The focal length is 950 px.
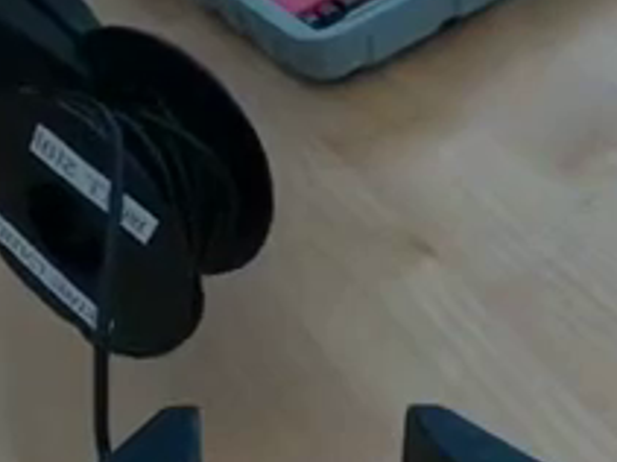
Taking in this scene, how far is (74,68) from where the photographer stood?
0.20m

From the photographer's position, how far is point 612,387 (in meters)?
0.24

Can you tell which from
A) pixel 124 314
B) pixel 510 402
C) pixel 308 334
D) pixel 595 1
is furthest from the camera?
pixel 595 1

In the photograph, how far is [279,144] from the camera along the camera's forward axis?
12.79 inches

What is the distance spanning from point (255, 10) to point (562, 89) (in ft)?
0.35

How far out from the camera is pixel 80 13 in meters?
0.22

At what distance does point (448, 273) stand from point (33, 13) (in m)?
0.13

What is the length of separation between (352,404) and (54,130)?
0.10m

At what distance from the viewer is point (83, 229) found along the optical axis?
0.21 meters

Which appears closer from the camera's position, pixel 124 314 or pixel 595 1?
pixel 124 314

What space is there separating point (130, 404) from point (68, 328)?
3.7 centimetres

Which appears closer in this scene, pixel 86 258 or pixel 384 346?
pixel 86 258

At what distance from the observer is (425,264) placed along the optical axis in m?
0.28

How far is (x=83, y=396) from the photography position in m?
0.26

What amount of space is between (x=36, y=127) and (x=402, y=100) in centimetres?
15.8

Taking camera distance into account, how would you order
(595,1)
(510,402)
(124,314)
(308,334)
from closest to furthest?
(124,314)
(510,402)
(308,334)
(595,1)

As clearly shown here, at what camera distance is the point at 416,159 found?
1.014ft

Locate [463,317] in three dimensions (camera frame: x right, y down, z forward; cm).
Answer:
(4.1, 2.3, 26.0)

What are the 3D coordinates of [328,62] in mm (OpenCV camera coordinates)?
(6, -57, 329)

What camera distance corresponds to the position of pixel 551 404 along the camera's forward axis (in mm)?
237

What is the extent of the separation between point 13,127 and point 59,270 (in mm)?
35

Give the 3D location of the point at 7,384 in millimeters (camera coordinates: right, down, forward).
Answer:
(-88, 44, 266)
